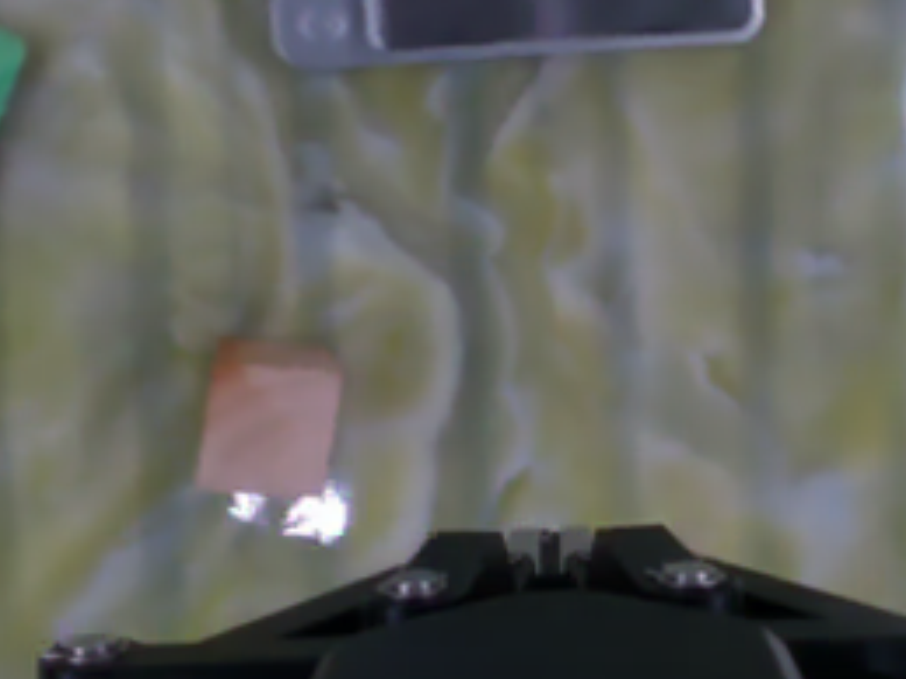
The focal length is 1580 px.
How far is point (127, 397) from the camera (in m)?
0.403
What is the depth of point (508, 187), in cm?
42.2
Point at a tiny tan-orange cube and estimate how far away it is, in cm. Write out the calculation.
Position in the image: (274, 386)
Opposite edges: (260, 490), (281, 345)
Apparent size = √((281 - 260)² + (490 - 345)²) = 147 px
Actual size ≈ 3.5 cm
Depth = focal length · actual size / apparent size = 1580 · 3.5 / 147 = 37.6 cm
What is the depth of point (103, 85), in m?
0.397
